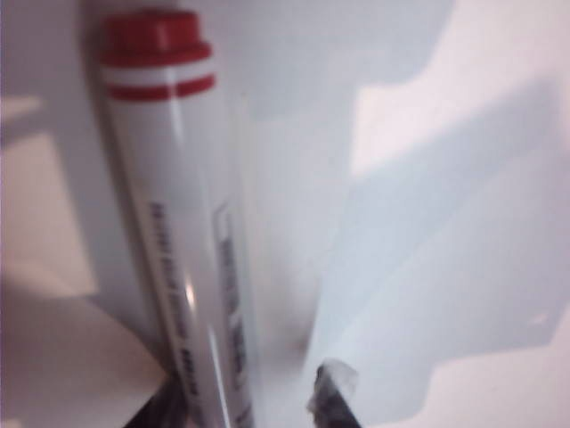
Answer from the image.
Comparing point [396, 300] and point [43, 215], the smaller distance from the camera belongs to point [43, 215].
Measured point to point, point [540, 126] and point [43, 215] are 10.2 cm apart.
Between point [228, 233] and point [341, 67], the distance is 3.7 cm.
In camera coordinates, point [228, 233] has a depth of 7.7 cm.
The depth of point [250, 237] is 8.8 cm.
